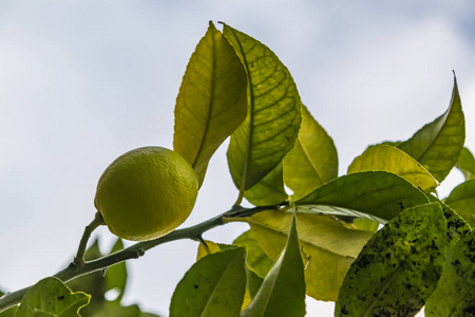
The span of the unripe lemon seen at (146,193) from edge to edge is 5 cm.
